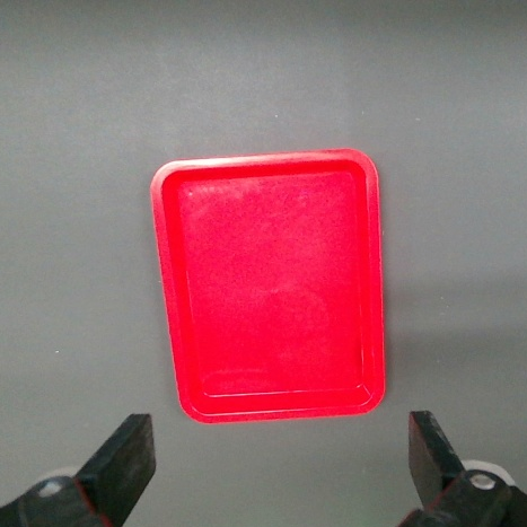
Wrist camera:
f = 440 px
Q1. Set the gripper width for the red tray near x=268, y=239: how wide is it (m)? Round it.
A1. About 0.27 m, judging by the image.

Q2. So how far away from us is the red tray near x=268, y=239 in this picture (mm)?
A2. Maybe 544 mm.

